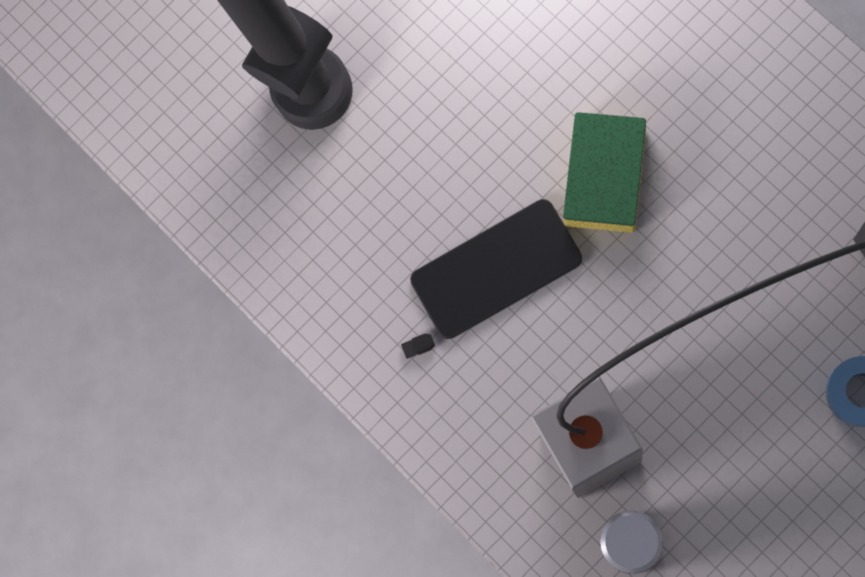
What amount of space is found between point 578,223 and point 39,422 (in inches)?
48.96

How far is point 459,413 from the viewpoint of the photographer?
153.3 cm

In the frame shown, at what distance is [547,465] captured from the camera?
1.51 m

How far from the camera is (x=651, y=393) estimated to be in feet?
4.97

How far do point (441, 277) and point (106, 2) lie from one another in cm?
46.2

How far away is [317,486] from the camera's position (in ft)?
7.90

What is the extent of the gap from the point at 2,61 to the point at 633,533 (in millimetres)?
818

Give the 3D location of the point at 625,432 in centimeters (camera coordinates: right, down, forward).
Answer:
(16.5, 12.3, 136.1)

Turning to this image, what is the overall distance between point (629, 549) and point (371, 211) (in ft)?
1.43

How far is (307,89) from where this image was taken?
1.53 metres

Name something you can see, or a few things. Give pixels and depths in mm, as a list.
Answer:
- sponge (605, 172): 1520 mm
- can (632, 542): 1360 mm

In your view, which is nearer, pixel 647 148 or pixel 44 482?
pixel 647 148

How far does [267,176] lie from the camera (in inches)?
62.98

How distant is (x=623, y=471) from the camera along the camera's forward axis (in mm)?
1490

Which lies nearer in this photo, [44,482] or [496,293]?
[496,293]

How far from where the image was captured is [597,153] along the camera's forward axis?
1.52 metres

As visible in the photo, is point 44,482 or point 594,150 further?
point 44,482

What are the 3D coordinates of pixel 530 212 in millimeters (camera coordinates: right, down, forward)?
(95, -74, 1551)
